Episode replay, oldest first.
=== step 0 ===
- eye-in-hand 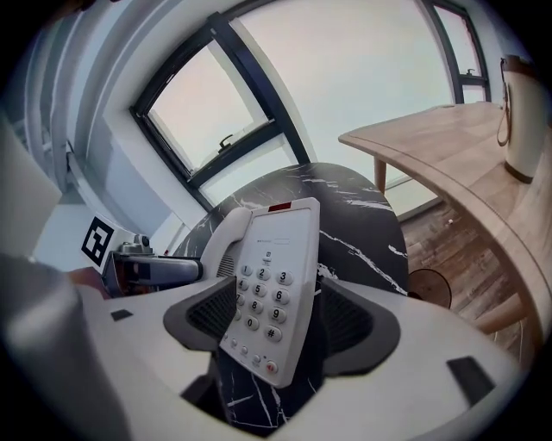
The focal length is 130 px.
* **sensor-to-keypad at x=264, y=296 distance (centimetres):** 12.6
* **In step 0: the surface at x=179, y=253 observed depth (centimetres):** 51.6
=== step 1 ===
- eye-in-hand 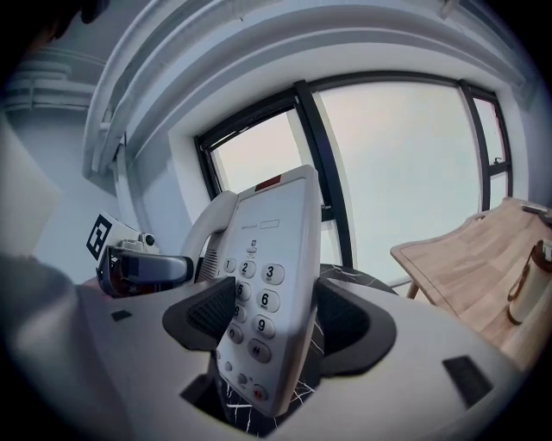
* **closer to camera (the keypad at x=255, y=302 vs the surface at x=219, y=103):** keypad at x=255, y=302
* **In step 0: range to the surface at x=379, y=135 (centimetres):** 29.6
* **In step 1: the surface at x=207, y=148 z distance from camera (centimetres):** 93.0
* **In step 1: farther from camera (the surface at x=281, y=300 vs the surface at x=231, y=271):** surface at x=231, y=271
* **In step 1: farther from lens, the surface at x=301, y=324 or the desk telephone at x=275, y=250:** desk telephone at x=275, y=250
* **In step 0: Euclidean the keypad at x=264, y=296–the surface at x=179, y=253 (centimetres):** 59.7
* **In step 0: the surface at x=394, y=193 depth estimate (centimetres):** 90.9
